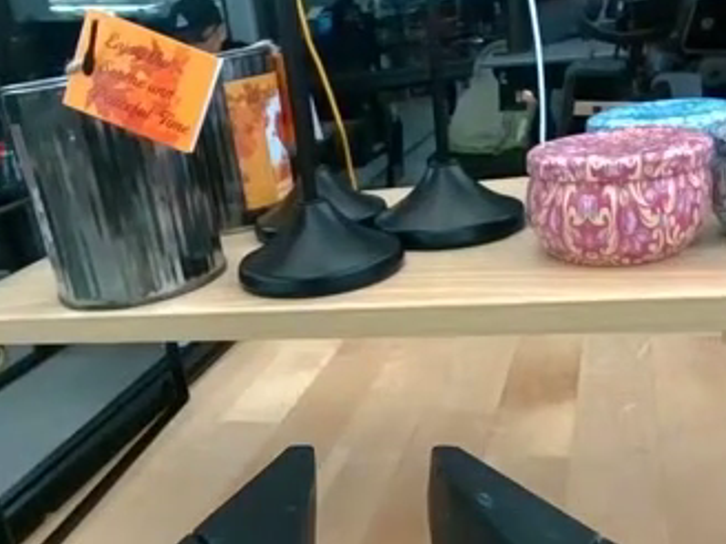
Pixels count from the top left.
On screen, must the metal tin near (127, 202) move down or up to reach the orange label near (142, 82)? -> Up
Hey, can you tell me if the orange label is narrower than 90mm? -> Yes
